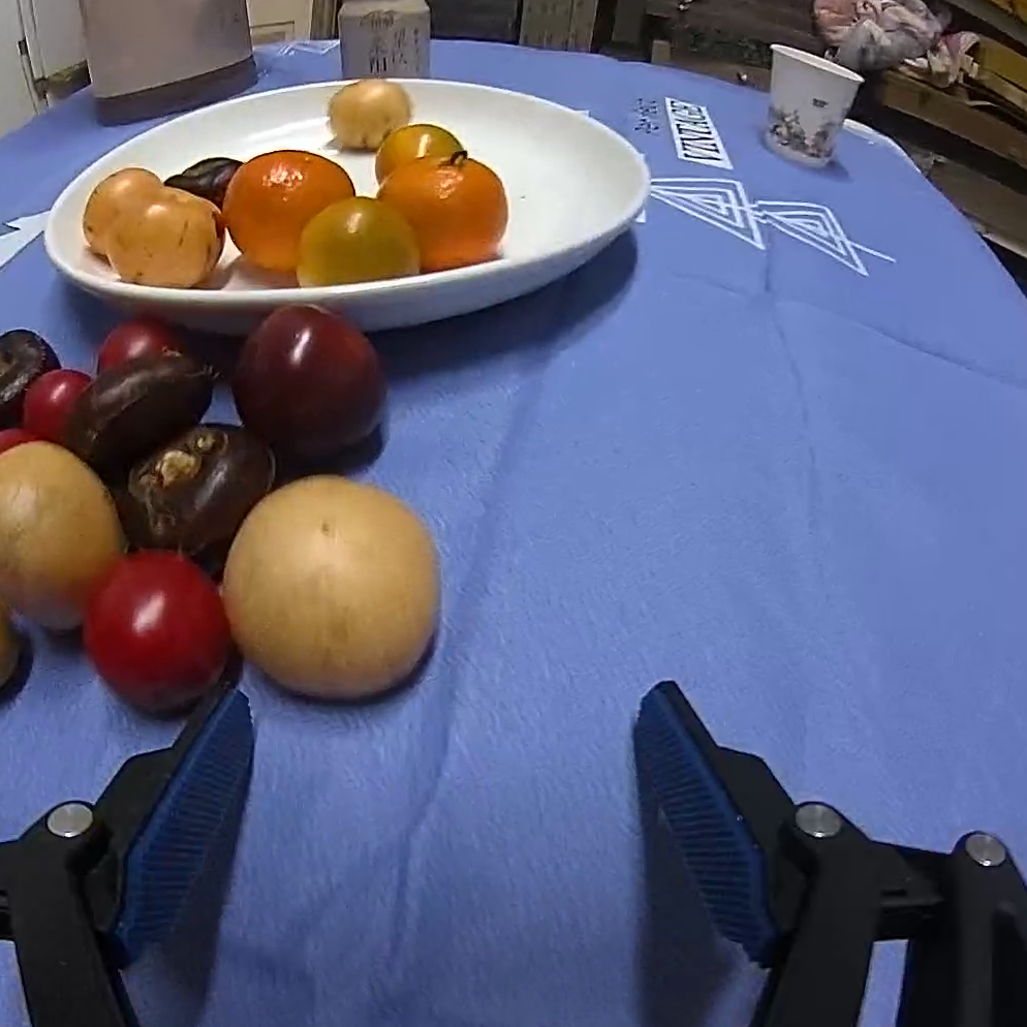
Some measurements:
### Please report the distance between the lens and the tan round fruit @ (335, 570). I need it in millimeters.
about 114 mm

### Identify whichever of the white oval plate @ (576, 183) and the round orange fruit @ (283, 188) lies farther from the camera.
the white oval plate

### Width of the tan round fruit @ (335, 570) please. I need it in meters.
about 0.043 m

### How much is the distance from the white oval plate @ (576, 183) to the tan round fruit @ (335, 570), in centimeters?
about 23.1 cm

